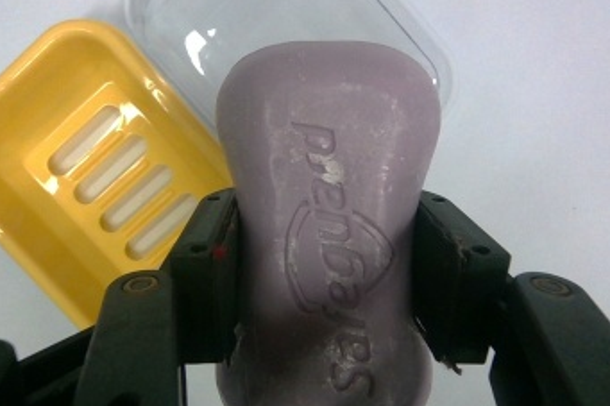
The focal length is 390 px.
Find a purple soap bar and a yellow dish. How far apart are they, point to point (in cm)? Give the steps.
Purple soap bar: at (330, 104), depth ≈ 6.9 cm
Yellow dish: at (81, 161), depth ≈ 17.6 cm
Gap across the image ≈ 10.1 cm
Depth gap = 17.6 − 6.9 = 10.7 cm
Distance = √(gap across the image² + depth gap²) = √(10.1² + 10.7²) = 14.7 cm
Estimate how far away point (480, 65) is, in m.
0.180
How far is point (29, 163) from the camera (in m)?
0.174
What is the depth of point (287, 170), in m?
0.071
